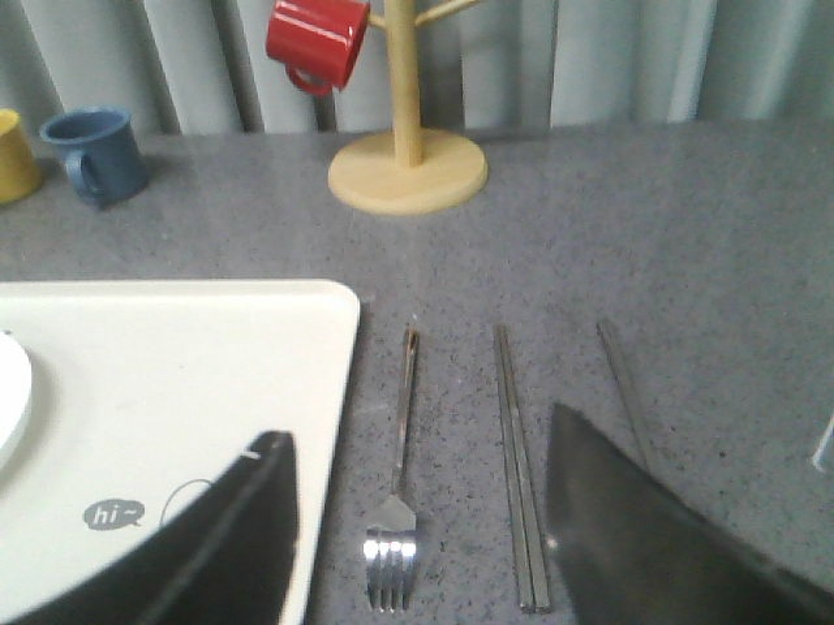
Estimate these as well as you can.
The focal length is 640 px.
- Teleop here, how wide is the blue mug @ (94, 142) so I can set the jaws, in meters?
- 0.063m
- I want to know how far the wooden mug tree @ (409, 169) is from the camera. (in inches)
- 22.8in
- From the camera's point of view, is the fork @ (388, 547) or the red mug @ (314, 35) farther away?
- the red mug
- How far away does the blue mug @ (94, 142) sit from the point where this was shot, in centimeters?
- 54.7cm
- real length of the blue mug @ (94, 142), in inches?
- 3.7in
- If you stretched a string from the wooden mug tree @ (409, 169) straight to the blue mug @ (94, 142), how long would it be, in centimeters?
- 26.9cm
